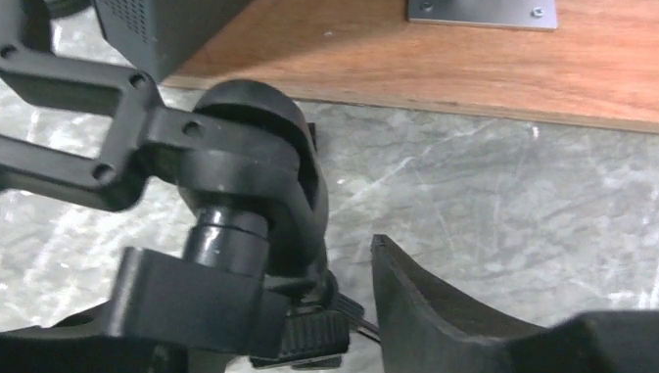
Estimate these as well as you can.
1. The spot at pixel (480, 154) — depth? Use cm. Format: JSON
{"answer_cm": 27}
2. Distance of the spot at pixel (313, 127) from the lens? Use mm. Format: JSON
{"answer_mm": 277}
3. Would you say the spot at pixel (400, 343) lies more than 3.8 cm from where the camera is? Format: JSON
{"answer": true}
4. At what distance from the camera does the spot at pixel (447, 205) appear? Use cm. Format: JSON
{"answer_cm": 26}
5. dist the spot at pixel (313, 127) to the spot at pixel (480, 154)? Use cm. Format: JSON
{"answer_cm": 11}
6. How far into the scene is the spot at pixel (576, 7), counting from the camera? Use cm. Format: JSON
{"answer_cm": 30}
